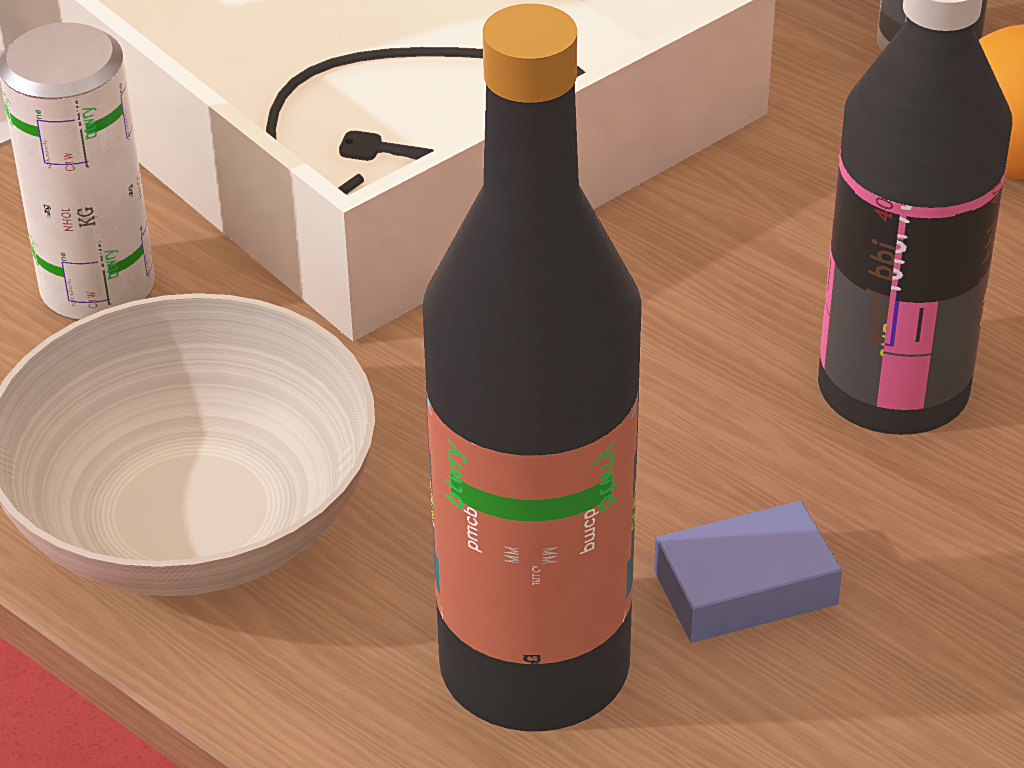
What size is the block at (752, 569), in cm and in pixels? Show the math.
Physical size ≈ 6.8 cm
Endpoints: (665, 592), (829, 549)
Size in the image = √((829 − 665)² + (592 − 549)²) = 170 px
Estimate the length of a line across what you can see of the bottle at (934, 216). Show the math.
Physical size ≈ 6.6 cm
Endpoints: (835, 206), (996, 223)
Size in the image = √((996 − 835)² + (223 − 206)²) = 162 px
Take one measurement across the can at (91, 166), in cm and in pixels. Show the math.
Physical size ≈ 5.2 cm
Endpoints: (19, 180), (137, 158)
Size in the image = √((137 − 19)² + (180 − 158)²) = 120 px
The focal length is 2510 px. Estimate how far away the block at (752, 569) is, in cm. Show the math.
Depth = focal length × physical size ÷ size in the image = 2510 × 6.8 ÷ 170 = 100.4 cm
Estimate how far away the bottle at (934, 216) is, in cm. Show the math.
Depth = focal length × physical size ÷ size in the image = 2510 × 6.6 ÷ 162 = 102.3 cm
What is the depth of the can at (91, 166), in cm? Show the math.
Depth = focal length × physical size ÷ size in the image = 2510 × 5.2 ÷ 120 = 108.8 cm
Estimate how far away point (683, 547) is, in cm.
100.9
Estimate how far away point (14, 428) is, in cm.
103.9
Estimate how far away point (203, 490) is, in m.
1.060
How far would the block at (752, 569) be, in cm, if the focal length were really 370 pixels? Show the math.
Depth = focal length × physical size ÷ size in the image = 370 × 6.8 ÷ 170 = 14.8 cm
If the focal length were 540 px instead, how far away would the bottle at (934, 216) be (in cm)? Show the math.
Depth = focal length × physical size ÷ size in the image = 540 × 6.6 ÷ 162 = 22.0 cm
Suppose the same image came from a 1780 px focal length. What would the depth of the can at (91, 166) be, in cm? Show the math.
Depth = focal length × physical size ÷ size in the image = 1780 × 5.2 ÷ 120 = 77.1 cm
